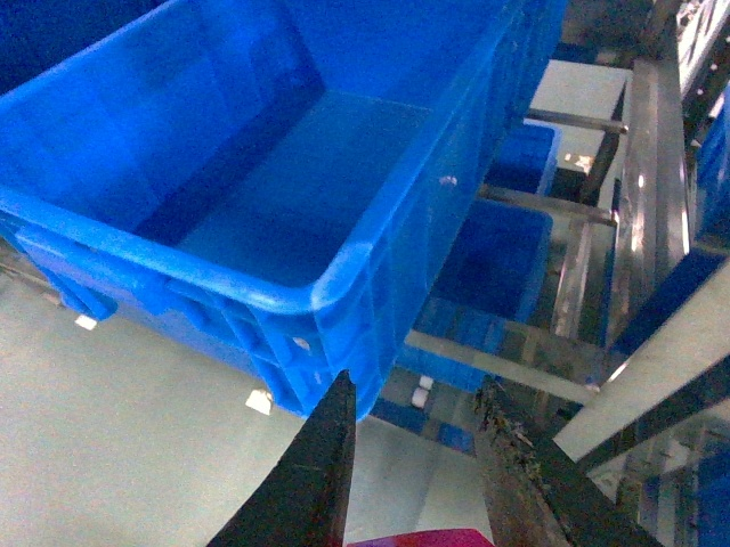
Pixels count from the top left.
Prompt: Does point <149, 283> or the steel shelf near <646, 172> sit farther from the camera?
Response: The steel shelf near <646, 172> is further away.

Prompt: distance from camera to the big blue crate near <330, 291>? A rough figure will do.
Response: It's roughly 0.21 metres from the lens.

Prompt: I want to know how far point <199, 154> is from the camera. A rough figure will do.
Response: About 0.53 metres.

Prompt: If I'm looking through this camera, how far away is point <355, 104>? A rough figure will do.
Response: Around 0.60 metres.

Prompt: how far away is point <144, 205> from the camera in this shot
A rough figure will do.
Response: About 0.48 metres.

